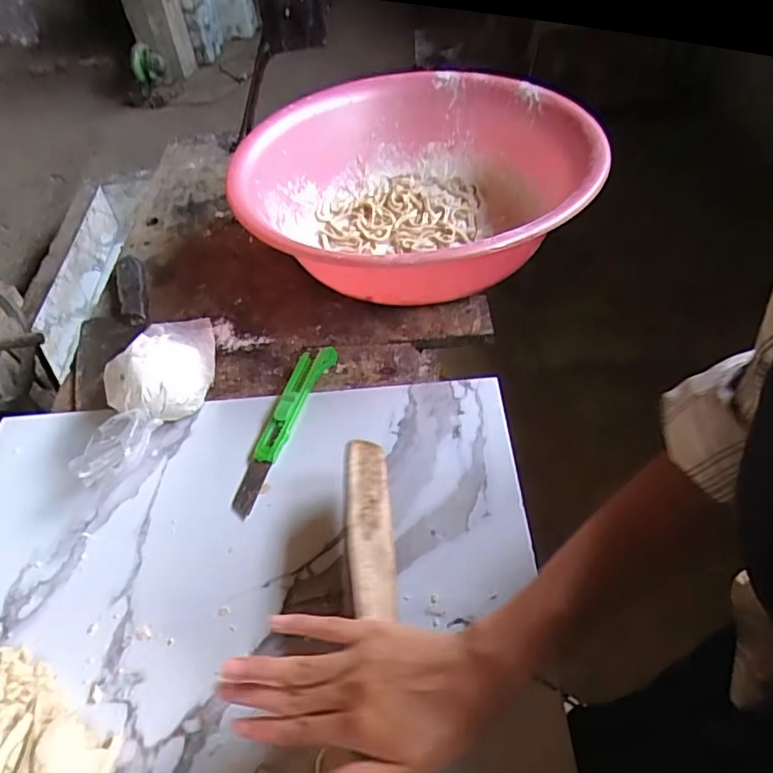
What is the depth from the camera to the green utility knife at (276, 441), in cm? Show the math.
Opposite edges: (327, 346), (232, 510)
Real span across the view ≈ 17.8 cm
Apparent span = √((327 − 232)² + (510 − 346)²) = 190 px
Focal length ≈ 580 px
Depth = focal length × real span / apparent span = 580 × 17.8 / 190 = 54.3 cm
